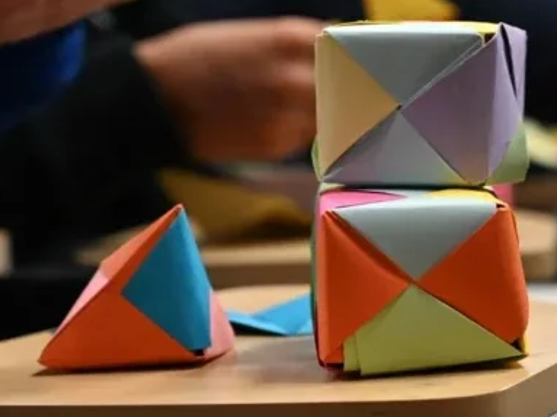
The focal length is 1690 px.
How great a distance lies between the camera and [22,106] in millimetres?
1007

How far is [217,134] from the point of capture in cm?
128

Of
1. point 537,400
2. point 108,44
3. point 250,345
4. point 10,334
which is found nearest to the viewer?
point 537,400

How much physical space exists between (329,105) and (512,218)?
0.10 metres

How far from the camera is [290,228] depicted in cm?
123

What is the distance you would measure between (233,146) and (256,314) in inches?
17.5

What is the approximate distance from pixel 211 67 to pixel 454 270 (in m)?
0.61

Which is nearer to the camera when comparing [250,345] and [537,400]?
[537,400]

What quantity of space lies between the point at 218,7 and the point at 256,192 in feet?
1.52

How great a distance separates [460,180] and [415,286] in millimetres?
69

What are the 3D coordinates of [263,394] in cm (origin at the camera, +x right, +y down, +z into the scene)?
(-1, 7, 64)

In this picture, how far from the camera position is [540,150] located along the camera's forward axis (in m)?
1.88

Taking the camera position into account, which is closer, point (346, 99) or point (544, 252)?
point (346, 99)

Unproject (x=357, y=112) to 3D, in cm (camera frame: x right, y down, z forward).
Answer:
(3, -4, 73)

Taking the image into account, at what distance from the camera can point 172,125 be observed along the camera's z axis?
50.4 inches

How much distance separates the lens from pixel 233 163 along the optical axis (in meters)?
1.48

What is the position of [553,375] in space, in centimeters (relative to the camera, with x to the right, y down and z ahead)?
(11, 7, 68)

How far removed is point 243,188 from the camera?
1278 mm

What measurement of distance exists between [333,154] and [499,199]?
0.08 meters

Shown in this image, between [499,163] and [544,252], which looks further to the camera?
[544,252]

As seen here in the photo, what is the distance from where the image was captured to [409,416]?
0.62 metres

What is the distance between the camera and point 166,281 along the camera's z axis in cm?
74

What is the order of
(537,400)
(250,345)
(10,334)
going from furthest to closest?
(10,334)
(250,345)
(537,400)
